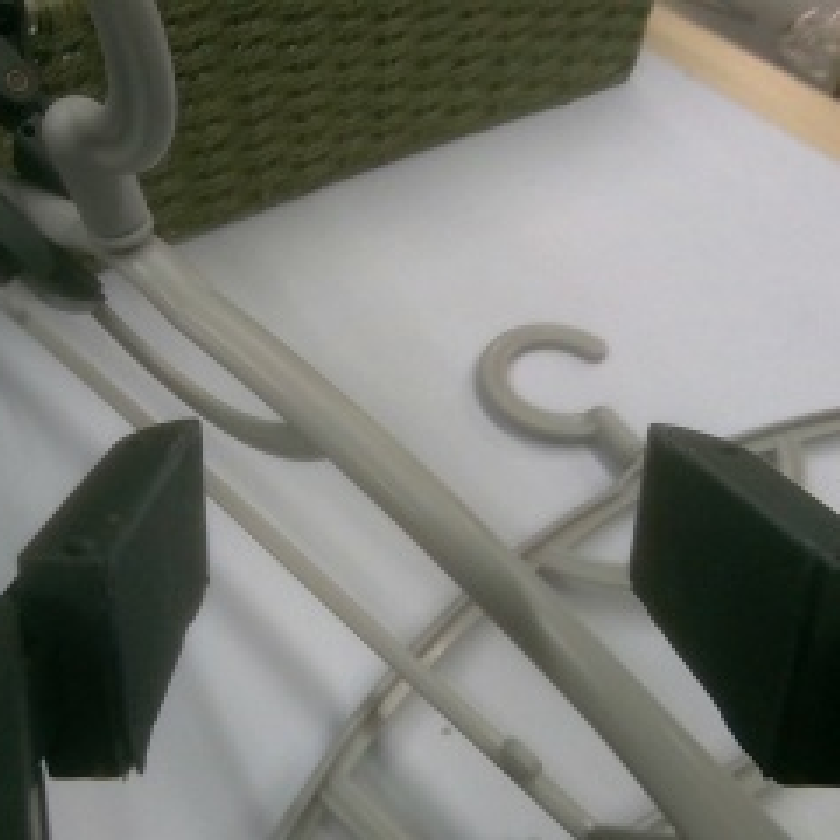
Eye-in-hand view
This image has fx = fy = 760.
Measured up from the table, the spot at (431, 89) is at 1.4 in.
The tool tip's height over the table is 5.8 in.
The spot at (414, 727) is 0.0 in above the table.
